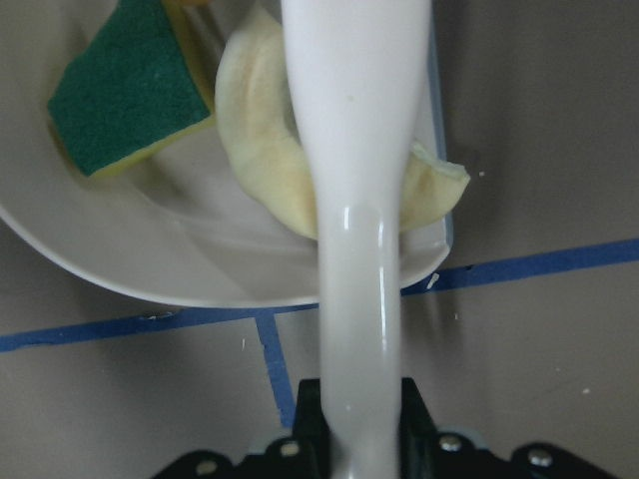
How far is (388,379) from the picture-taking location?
122mm

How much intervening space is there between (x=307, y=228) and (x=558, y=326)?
0.13 meters

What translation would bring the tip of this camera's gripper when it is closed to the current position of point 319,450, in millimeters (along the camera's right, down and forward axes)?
(-12, -1, -36)

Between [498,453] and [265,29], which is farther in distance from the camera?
[498,453]

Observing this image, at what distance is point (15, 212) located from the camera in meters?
0.16

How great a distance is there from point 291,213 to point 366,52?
0.06 meters

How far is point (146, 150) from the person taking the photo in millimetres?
178

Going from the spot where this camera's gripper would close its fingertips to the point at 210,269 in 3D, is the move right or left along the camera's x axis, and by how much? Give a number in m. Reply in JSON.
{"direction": "left", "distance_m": 0.057}

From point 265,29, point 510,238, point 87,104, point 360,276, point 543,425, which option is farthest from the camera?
point 543,425

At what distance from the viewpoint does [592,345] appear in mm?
208

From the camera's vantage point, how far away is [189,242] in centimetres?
20.3

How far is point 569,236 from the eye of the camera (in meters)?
0.20

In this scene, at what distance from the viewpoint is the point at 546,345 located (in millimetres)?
211

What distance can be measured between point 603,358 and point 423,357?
0.08 metres

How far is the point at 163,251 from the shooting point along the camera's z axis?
19.3cm

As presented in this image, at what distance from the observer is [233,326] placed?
9.13 inches

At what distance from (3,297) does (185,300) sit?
0.476ft

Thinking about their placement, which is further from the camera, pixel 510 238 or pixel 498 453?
pixel 498 453

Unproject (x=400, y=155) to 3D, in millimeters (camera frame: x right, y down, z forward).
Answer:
(20, -22, 118)

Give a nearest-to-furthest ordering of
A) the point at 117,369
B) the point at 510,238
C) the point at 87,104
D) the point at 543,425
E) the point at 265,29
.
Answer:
the point at 265,29
the point at 87,104
the point at 510,238
the point at 543,425
the point at 117,369

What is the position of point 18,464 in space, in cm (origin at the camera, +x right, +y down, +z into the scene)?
(-18.4, 13.6, 27.9)

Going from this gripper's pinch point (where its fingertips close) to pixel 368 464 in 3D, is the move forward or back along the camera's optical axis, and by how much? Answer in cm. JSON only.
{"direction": "back", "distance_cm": 3.5}

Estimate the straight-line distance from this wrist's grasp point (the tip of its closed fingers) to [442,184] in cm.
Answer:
8.6

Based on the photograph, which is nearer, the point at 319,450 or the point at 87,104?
the point at 319,450

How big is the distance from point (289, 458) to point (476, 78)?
0.512 feet

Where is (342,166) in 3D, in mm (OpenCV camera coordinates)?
(6, -19, 115)

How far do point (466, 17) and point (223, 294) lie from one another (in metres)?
0.14
